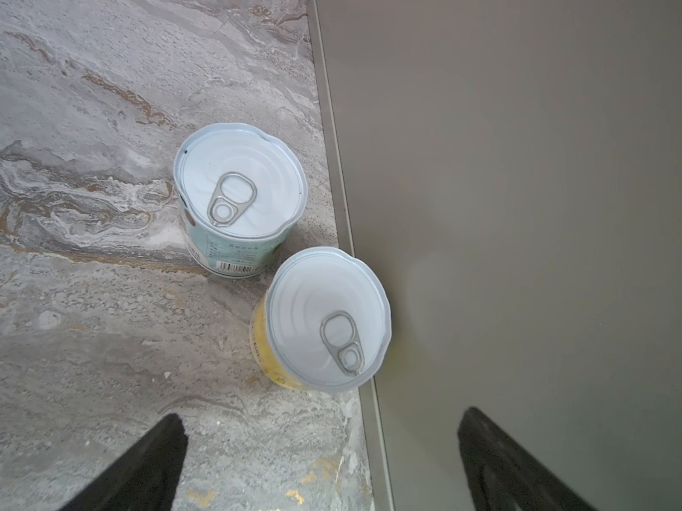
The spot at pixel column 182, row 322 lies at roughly 18 cm from the camera.
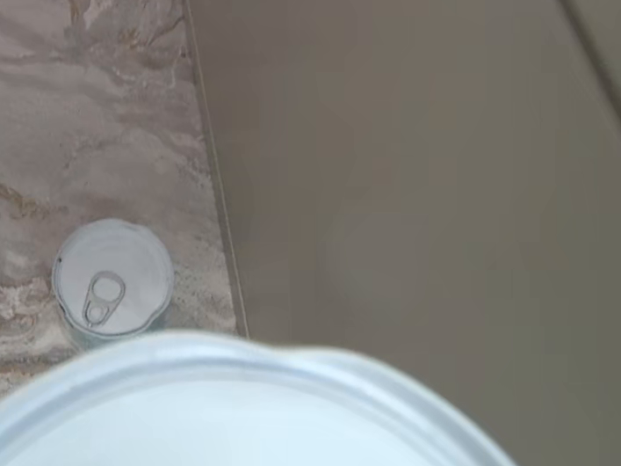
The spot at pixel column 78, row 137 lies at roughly 45 cm from the camera.
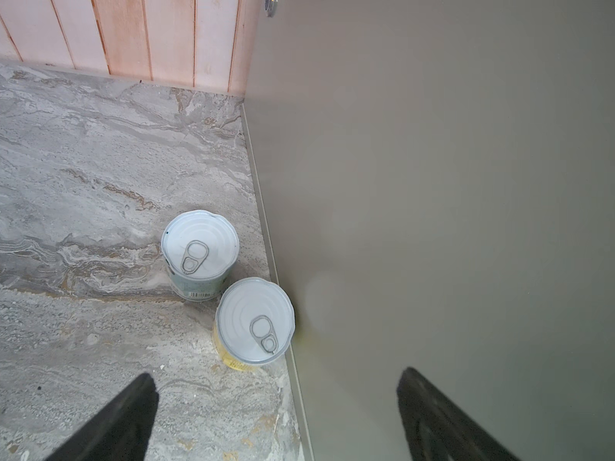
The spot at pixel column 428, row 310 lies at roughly 13 cm from the camera.
